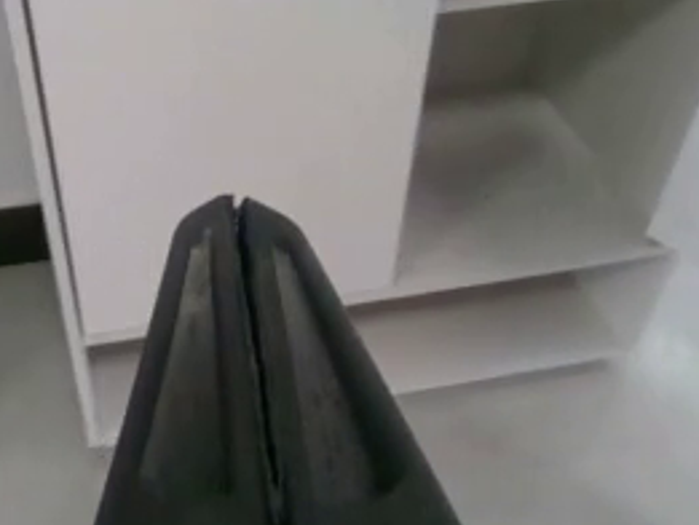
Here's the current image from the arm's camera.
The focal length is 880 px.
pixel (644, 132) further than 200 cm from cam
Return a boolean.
false
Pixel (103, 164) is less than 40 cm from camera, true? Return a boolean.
false
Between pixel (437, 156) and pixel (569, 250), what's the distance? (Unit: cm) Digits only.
14.6
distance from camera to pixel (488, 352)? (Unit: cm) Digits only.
80.7
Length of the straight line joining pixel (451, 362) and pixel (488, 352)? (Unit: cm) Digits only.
3.6
